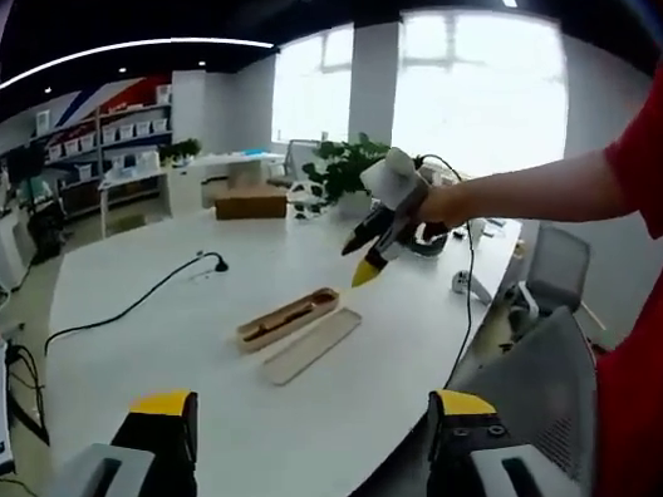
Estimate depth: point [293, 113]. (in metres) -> About 3.942 m.
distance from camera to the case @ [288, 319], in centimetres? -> Close to 50.9 cm.
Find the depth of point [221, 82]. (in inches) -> The camera is 189.8 in from point [221, 82].
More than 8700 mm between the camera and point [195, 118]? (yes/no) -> no
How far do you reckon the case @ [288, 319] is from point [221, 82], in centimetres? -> Straight line: 634.2 cm.
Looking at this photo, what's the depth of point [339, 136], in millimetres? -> The depth is 3421 mm.
